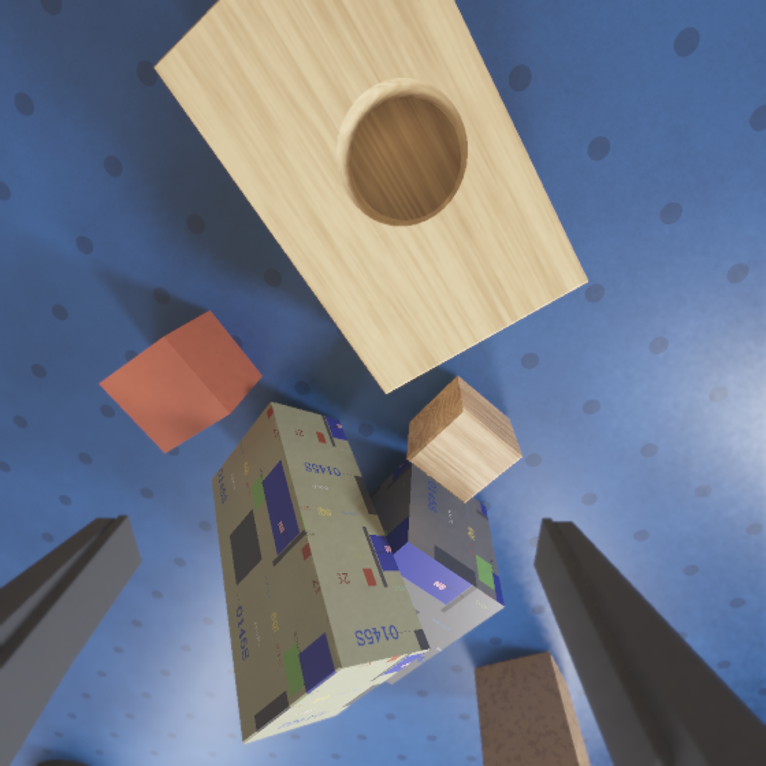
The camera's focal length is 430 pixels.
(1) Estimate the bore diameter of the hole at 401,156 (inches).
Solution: 1.3
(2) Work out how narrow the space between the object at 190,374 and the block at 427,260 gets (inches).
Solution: 2.2
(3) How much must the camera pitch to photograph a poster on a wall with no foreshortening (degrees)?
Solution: 65
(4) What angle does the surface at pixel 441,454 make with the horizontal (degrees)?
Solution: 0
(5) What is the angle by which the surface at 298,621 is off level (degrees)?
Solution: 57
